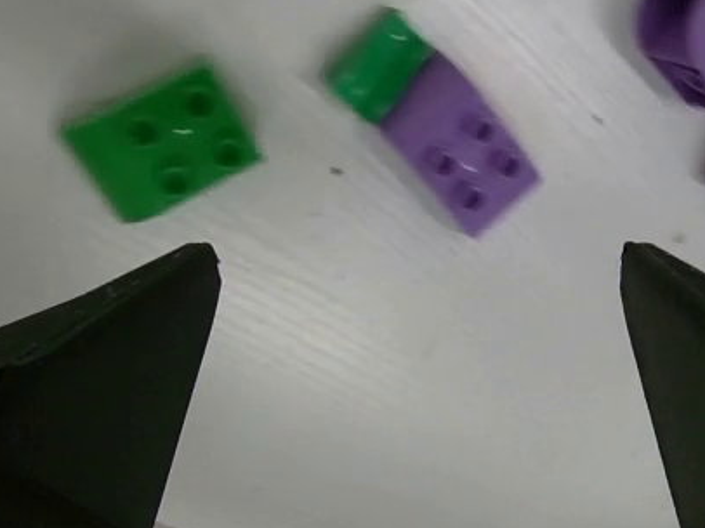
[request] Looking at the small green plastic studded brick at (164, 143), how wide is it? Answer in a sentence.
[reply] The physical width of the small green plastic studded brick at (164, 143) comes out to 0.042 m.
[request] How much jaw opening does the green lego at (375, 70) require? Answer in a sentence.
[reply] To grasp the green lego at (375, 70), the gripper must open about 0.020 m.
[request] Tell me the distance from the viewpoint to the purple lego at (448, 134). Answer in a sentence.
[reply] The purple lego at (448, 134) appears at a camera distance of 0.211 m.
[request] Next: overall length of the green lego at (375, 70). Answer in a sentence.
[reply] From one end to the other, the green lego at (375, 70) is roughly 0.029 m.
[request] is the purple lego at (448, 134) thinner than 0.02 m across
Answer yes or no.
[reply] no
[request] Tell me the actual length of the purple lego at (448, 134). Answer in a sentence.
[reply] The longest visible dimension of the purple lego at (448, 134) is 0.050 m.
